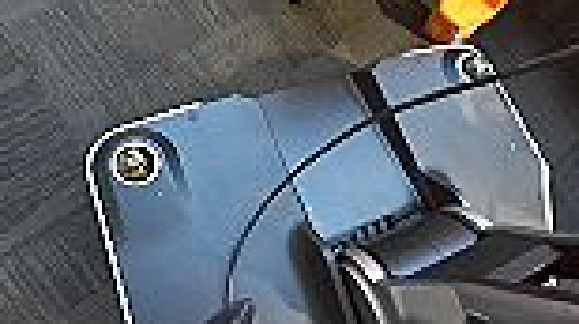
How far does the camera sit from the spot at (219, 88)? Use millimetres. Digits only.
748
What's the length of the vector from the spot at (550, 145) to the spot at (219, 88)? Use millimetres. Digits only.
989
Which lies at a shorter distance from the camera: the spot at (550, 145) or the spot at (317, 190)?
spot at (317, 190)
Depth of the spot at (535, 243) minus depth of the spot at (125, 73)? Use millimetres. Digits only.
-418
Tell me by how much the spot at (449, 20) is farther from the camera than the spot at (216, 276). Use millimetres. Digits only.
484
